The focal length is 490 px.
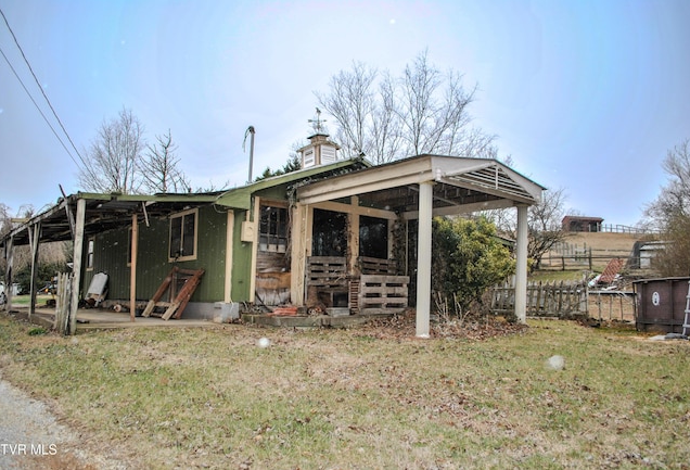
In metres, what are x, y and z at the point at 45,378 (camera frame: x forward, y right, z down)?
(5.83, -3.55, 1.69)

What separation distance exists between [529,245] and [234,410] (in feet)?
93.6

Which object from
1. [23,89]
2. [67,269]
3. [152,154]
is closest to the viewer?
[23,89]

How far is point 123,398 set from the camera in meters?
4.94

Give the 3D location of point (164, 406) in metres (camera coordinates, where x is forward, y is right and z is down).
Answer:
(4.70, -1.72, 1.64)

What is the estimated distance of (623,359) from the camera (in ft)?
23.3

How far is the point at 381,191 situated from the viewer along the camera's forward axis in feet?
41.2

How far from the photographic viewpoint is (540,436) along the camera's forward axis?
158 inches

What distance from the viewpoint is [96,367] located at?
620 centimetres

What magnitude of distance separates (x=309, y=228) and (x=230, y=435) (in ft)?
27.8

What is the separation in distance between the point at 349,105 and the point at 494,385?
25277 millimetres

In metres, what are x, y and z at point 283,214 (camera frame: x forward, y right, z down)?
(12.22, -1.52, -0.51)

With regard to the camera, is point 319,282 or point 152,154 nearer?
point 319,282

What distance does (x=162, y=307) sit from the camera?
40.3 ft

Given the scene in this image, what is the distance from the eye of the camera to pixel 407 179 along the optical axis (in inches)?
372

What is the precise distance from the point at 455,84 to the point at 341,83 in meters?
6.63

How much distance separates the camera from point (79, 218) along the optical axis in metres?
8.85

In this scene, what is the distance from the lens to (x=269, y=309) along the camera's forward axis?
37.7 ft

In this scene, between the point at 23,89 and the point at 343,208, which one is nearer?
the point at 343,208

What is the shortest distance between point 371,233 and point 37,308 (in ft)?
35.0

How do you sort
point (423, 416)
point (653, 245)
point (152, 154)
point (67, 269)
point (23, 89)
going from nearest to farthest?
point (423, 416) → point (23, 89) → point (653, 245) → point (67, 269) → point (152, 154)

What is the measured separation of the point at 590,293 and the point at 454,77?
14.1 meters

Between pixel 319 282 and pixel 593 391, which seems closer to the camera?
pixel 593 391
